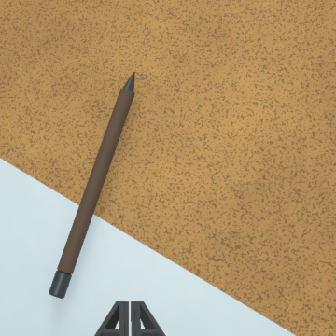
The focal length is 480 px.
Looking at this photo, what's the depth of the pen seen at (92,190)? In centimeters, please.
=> 28.4
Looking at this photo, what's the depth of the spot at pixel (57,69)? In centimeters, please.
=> 32.1
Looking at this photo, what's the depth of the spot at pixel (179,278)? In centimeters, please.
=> 27.6
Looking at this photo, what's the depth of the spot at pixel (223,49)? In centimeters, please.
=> 31.6
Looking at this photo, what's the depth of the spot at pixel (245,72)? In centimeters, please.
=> 31.0
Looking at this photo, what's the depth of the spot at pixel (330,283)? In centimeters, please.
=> 27.0
